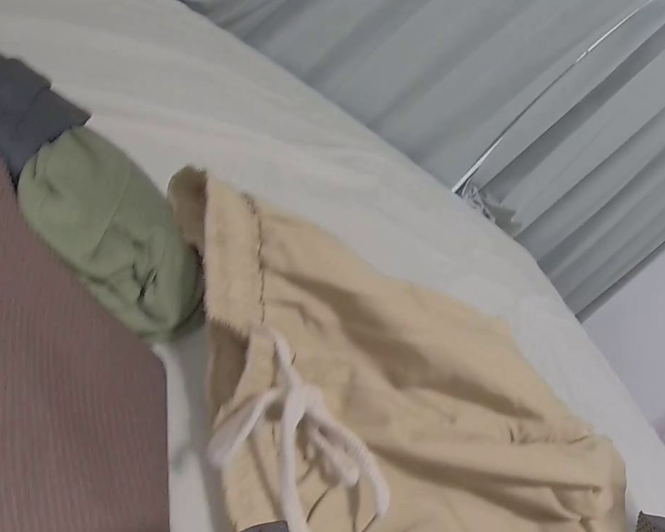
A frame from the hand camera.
**Question:** Camera-to-pixel (546, 492) range?
**Answer:** 21.3cm

**Question:** From the viewpoint of this shot, is pixel (575, 47) under 50cm away? Answer yes or no.
**Answer:** no

**Question:** Quick check: how far is pixel (197, 259) from pixel (575, 47)?
**Answer:** 138.7cm

**Question:** Would you say pixel (197, 259) sits under 30cm away from the camera? Answer yes or no.
**Answer:** yes

**Question:** Find the difference in distance from the camera, pixel (528, 140) versus pixel (323, 345).
**Answer:** 105.2cm

**Question:** In this image, is pixel (412, 442) over 8.7cm away from the camera? Answer yes or no.
**Answer:** yes

**Question:** What distance is there between pixel (323, 345) and pixel (528, 140)?
**Answer:** 137.6cm

